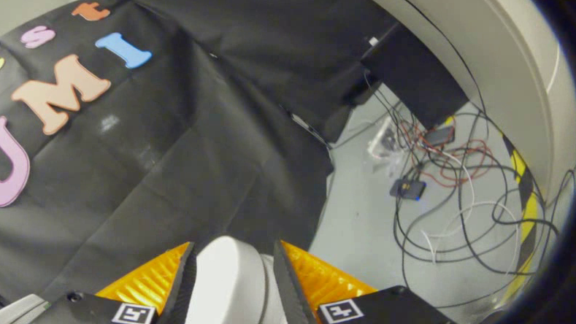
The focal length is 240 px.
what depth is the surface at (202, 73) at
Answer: about 1001 mm
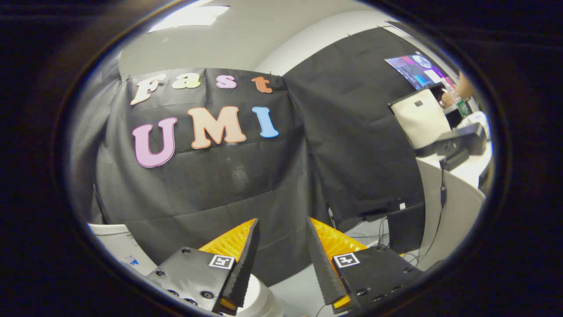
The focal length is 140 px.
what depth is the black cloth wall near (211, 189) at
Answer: about 686 mm
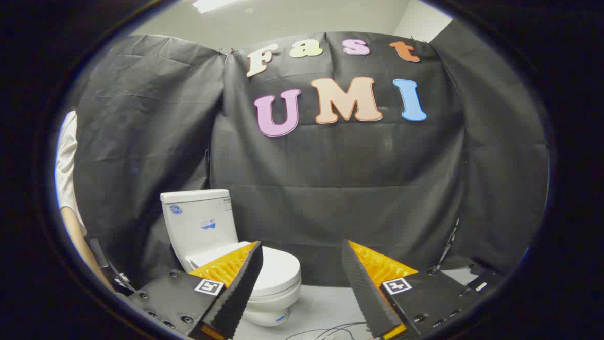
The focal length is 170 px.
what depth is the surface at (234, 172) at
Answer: about 980 mm
